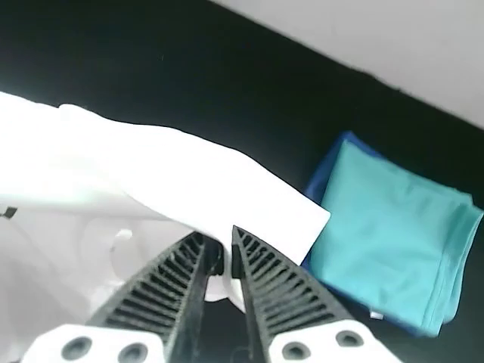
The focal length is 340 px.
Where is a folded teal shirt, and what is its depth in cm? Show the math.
Pixel: (385, 228)
Endpoints: (307, 196), (462, 278)
Apparent size = √((462 - 307)² + (278 - 196)²) = 175 px
Actual size ≈ 17.6 cm
Distance from the camera = focal length × actual size / apparent size = 340 × 17.6 / 175 = 34.2 cm
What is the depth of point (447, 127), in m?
0.46
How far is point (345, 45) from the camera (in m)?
0.41
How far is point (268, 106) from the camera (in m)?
0.42
